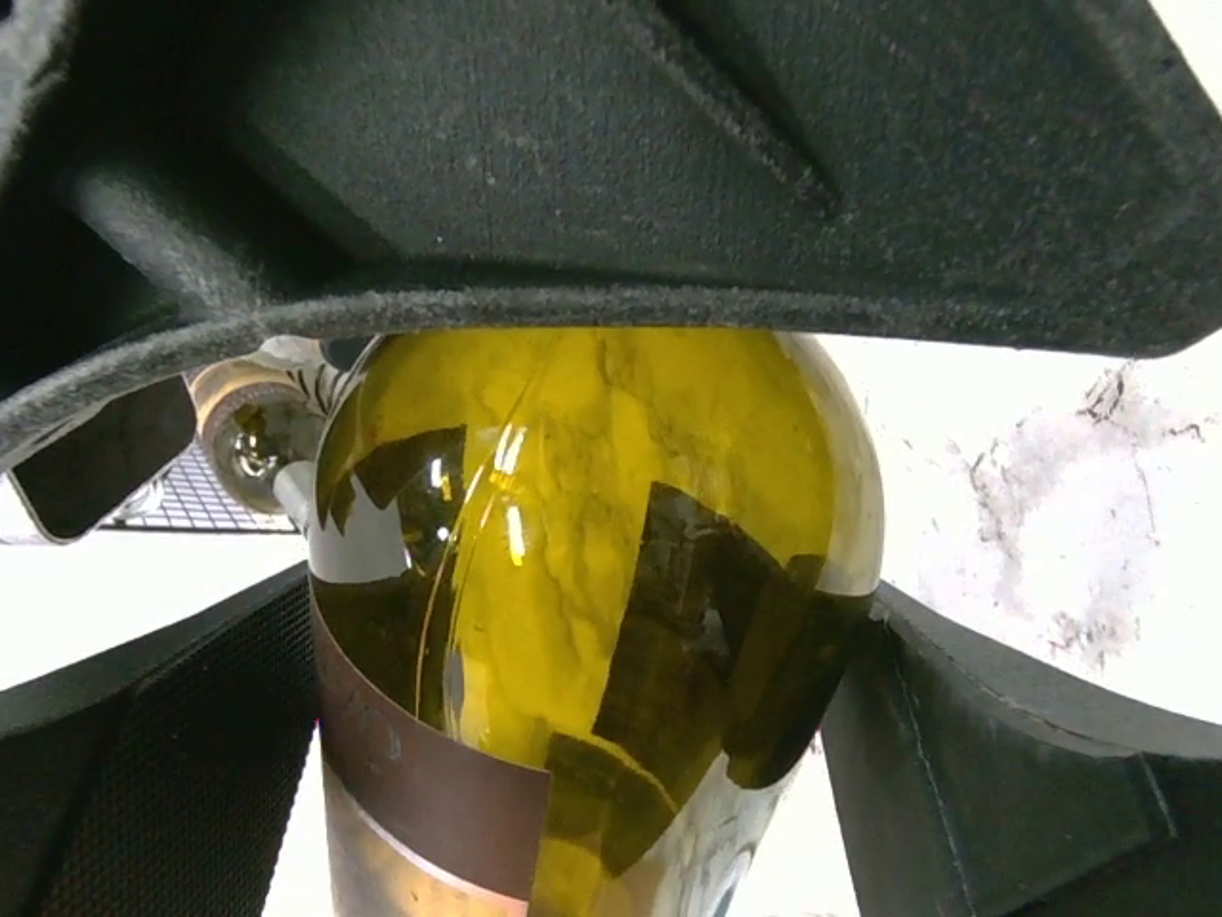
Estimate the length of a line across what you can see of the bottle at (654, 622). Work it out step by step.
Real size ~ 6.6 cm
Edges: (314, 622), (865, 622)
Size in pixels = 865 - 314 = 551 px
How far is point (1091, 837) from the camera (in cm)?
6.3
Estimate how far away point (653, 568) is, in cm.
8.3
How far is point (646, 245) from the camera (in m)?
0.064
